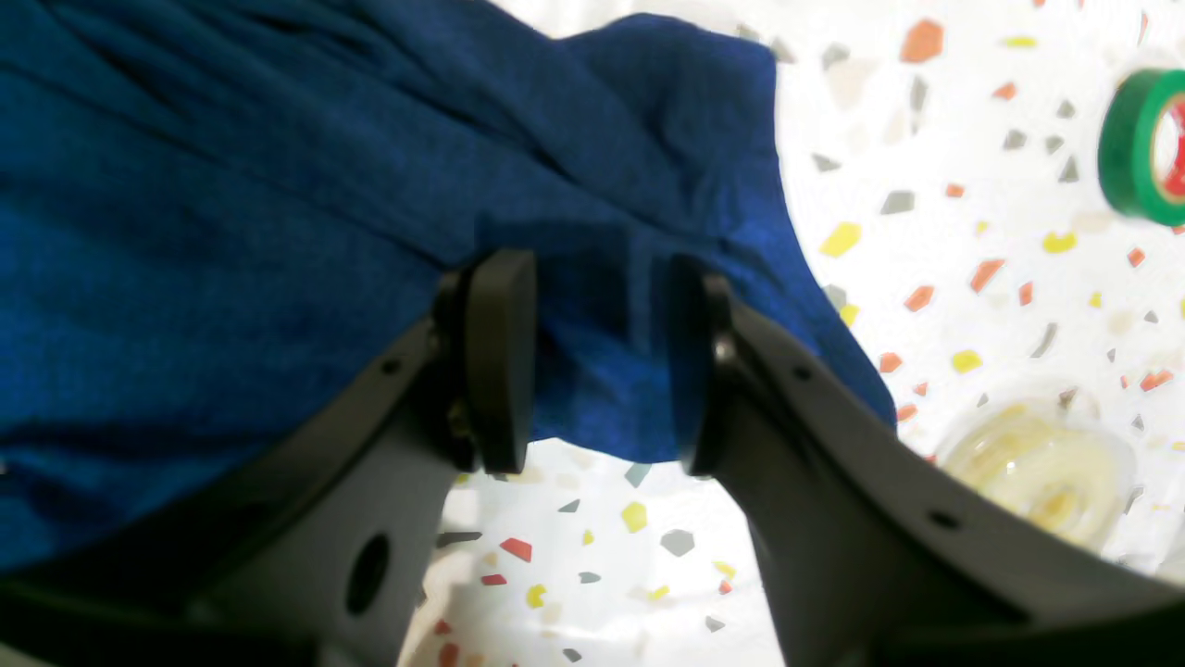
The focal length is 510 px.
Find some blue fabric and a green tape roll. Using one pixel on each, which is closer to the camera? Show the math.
Blue fabric: pixel (273, 154), depth ≈ 13.2 cm
Green tape roll: pixel (1145, 195), depth ≈ 16.4 cm
Compare the depths: 13.2 < 16.4
Closer: blue fabric
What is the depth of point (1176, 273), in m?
0.19
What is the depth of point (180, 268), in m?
0.14
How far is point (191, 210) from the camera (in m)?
0.13
